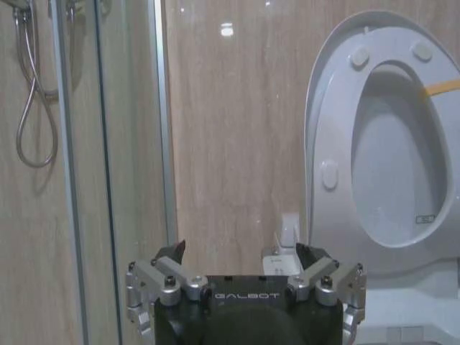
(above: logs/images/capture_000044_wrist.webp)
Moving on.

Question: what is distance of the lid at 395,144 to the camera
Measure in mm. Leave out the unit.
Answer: 576

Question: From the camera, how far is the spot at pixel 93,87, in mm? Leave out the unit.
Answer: 438

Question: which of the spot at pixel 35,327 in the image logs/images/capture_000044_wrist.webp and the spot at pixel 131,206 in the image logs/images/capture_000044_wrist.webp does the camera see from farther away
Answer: spot at pixel 35,327 in the image logs/images/capture_000044_wrist.webp

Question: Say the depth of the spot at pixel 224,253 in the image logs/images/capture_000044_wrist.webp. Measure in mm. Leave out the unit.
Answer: 829

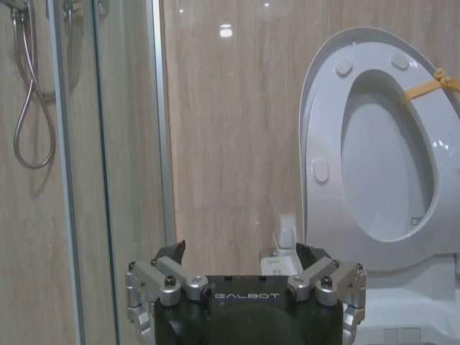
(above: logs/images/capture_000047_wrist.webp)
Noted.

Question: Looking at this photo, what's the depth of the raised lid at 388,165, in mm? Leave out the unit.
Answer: 576

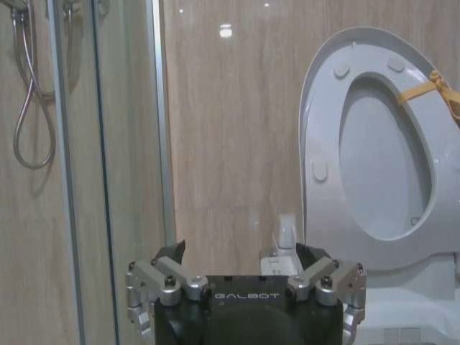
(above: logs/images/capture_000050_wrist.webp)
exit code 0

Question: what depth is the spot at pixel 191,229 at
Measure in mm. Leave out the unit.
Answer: 835

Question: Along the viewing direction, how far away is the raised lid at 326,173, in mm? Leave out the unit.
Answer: 510

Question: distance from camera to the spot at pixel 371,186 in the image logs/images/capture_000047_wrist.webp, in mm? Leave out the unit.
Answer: 575

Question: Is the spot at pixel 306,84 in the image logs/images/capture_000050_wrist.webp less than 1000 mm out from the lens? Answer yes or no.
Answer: yes

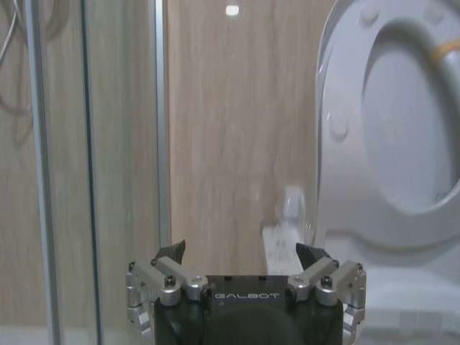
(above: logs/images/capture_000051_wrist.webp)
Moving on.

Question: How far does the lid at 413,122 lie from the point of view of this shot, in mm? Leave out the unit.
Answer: 507

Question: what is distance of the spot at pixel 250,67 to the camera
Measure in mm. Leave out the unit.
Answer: 758

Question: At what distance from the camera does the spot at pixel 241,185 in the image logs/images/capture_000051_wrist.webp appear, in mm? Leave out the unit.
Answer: 762

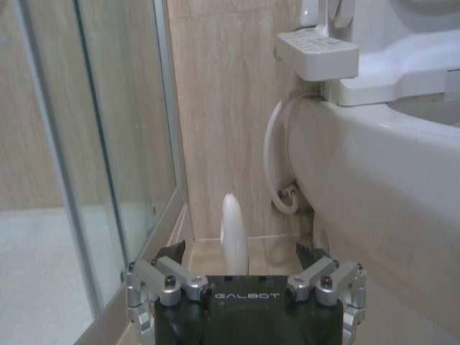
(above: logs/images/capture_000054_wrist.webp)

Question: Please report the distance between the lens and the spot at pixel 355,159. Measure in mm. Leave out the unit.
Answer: 336

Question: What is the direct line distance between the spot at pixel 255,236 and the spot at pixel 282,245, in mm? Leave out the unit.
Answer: 95

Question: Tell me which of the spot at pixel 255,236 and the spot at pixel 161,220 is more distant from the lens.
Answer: spot at pixel 255,236

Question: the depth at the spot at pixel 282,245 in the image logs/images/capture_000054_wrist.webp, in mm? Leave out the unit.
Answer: 787

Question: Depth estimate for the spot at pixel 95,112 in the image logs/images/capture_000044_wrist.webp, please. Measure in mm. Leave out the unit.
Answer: 434

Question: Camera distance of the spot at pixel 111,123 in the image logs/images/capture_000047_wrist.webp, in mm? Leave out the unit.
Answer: 487

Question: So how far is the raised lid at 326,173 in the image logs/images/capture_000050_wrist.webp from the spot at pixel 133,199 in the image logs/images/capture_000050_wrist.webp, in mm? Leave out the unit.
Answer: 476

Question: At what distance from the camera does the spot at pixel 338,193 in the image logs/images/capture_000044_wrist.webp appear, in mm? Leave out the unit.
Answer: 499

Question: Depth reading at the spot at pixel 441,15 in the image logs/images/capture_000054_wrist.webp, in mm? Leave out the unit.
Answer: 376

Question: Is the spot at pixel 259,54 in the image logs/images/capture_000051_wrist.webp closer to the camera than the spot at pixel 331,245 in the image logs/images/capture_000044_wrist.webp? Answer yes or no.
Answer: no

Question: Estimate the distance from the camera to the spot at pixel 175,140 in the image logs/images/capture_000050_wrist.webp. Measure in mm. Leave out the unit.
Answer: 843

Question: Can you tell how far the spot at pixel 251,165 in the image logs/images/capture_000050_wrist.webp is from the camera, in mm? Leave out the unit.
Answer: 834

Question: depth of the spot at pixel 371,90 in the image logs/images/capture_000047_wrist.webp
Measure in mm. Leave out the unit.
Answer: 588

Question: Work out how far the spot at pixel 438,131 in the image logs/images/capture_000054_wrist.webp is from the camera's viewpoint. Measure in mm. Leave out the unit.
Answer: 240

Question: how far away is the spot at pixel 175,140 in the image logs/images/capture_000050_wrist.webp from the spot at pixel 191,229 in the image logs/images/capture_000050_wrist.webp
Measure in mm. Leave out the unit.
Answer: 246

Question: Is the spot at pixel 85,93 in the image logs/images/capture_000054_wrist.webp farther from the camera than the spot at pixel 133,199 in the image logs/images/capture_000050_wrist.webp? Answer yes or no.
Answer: no

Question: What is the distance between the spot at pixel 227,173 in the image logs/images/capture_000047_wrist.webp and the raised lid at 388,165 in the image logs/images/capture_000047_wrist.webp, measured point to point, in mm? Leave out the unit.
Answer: 483

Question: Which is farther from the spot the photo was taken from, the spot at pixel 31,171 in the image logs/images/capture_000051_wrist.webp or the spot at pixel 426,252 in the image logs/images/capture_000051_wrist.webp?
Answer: spot at pixel 31,171 in the image logs/images/capture_000051_wrist.webp

